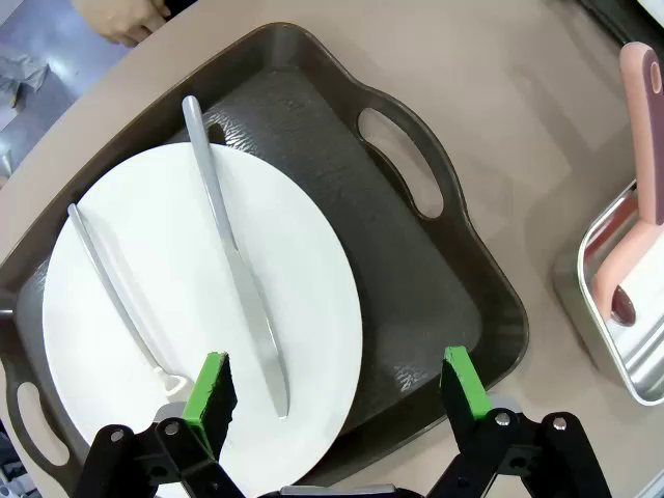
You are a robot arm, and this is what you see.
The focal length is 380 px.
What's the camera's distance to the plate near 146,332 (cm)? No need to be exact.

about 24 centimetres

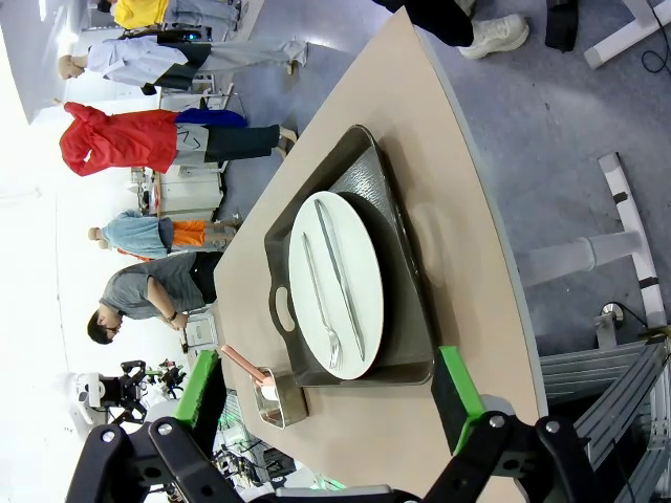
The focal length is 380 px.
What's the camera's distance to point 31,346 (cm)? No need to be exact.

about 304 centimetres

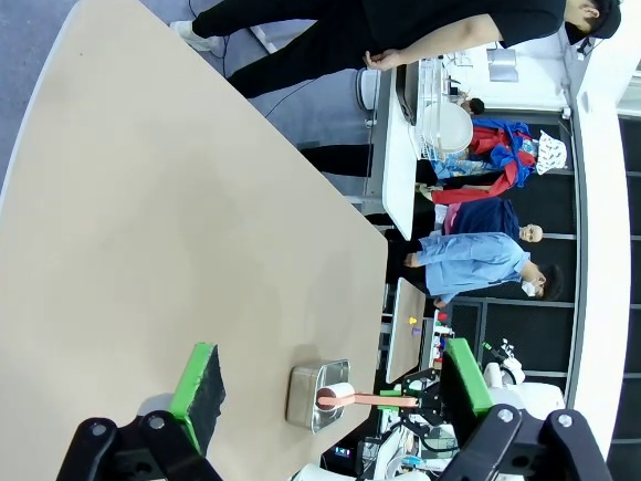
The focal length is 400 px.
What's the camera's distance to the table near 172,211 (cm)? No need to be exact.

about 40 centimetres

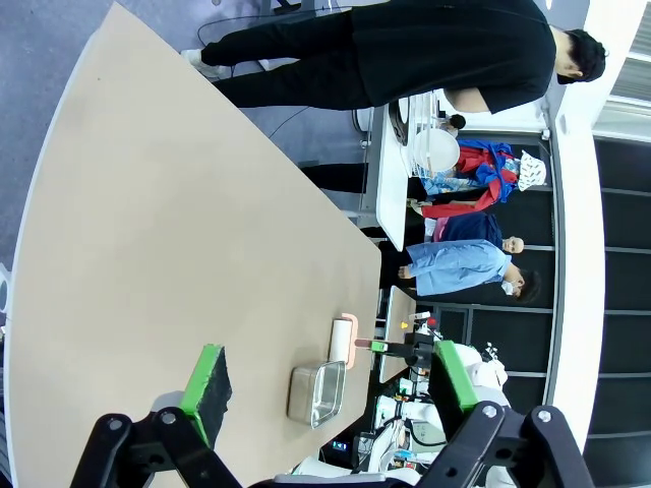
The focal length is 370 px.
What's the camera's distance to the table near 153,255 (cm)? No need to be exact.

about 35 centimetres

